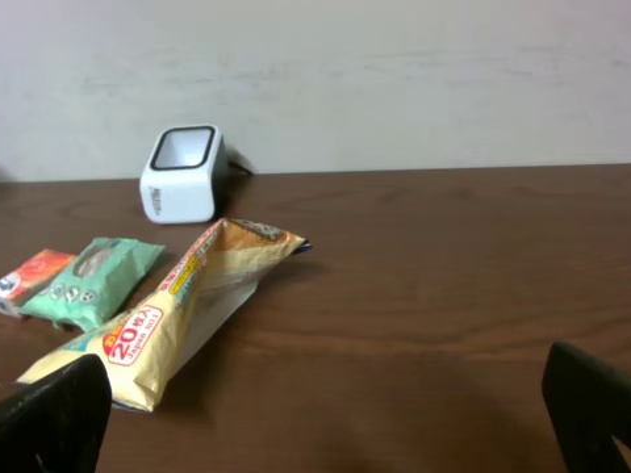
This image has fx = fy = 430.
If the yellow snack bag at (151, 339) is the target, which direction of camera turn would correct the aim, right or left?
left
From the camera's own point of view, is the teal packet at (80, 300) toward its left or right?
left
